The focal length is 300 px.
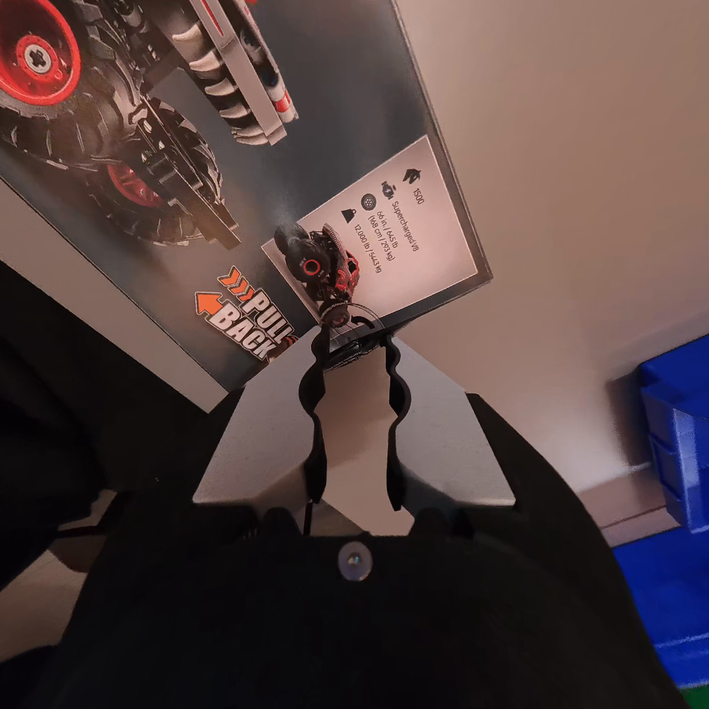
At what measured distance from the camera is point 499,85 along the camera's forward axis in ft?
0.54

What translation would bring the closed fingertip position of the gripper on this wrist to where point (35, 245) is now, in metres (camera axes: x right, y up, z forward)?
(-0.218, 0.060, 0.050)

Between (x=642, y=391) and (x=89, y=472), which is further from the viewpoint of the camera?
(x=89, y=472)

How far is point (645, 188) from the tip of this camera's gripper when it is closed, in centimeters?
21.3

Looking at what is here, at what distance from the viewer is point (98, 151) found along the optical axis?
0.10m

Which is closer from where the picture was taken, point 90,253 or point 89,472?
point 90,253

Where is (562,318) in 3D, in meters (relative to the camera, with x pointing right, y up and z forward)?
(0.167, 0.029, 0.238)

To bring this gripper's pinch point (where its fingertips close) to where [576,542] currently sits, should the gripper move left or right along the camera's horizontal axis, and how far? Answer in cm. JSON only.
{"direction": "right", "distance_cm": 4.2}

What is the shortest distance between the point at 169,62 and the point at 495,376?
10.85 inches

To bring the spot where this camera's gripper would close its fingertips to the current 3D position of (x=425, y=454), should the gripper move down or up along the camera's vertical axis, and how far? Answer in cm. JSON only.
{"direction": "down", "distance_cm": 3.9}

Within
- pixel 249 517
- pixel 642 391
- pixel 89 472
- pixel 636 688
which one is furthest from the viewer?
pixel 89 472

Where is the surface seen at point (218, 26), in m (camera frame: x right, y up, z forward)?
(-0.042, 0.100, 0.091)

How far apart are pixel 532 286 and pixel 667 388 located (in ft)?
0.43

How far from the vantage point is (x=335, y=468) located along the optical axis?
322 millimetres

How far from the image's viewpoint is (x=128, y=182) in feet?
0.36

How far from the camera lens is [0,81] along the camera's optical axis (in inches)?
3.67

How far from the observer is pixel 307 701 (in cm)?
3.7

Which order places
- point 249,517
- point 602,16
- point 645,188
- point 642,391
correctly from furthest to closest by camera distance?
point 642,391 → point 645,188 → point 602,16 → point 249,517

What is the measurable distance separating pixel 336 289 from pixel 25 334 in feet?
0.97

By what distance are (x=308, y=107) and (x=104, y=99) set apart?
67 millimetres

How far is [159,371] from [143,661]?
0.851 ft

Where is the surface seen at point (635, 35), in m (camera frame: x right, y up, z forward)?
(0.147, 0.167, 0.156)

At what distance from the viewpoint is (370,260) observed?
0.424 feet

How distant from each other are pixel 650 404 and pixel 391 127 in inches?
11.39

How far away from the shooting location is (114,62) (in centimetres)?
9.4

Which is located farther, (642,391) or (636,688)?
(642,391)

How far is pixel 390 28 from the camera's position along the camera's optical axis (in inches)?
3.64
